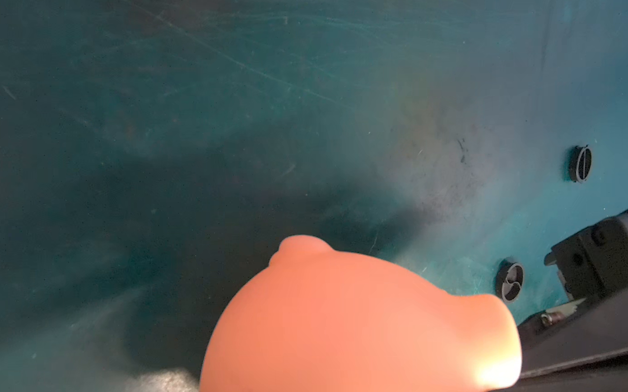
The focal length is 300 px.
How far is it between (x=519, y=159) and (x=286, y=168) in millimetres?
207

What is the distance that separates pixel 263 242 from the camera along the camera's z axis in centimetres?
14.8

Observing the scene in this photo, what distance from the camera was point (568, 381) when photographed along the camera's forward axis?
10.6cm

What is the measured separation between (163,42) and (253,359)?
109 mm

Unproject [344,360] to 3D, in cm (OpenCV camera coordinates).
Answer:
(0.8, 4.1, 7.7)

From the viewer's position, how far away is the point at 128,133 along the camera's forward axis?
4.67 inches

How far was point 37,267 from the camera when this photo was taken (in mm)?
111

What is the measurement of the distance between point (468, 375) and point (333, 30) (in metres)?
0.144

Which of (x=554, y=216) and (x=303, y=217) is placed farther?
(x=554, y=216)

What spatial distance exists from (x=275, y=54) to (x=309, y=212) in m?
0.070

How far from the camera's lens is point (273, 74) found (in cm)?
14.0

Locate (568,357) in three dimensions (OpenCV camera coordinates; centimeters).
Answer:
(10.2, 6.0, 11.0)

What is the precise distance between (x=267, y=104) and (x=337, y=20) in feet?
0.174

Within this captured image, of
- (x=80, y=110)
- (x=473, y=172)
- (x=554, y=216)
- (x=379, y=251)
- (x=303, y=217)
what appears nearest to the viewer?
(x=80, y=110)

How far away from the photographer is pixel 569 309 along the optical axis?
0.147 metres

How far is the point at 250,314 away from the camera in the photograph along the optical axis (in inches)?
3.48

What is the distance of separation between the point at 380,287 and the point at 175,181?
0.090 metres

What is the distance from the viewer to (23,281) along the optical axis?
11.0 centimetres

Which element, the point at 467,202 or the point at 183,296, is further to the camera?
the point at 467,202

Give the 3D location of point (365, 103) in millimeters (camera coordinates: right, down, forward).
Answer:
(28, -46, 164)

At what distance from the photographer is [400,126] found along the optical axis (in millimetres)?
178

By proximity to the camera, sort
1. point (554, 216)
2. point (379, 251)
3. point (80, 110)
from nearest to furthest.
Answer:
point (80, 110)
point (379, 251)
point (554, 216)
